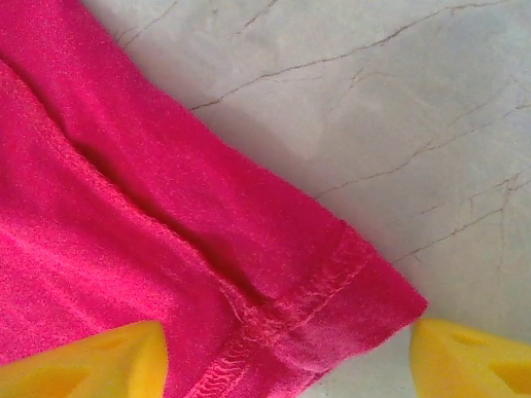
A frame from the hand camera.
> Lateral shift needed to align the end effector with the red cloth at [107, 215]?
1.9 inches to the left
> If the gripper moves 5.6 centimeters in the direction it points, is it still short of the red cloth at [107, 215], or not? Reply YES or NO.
NO
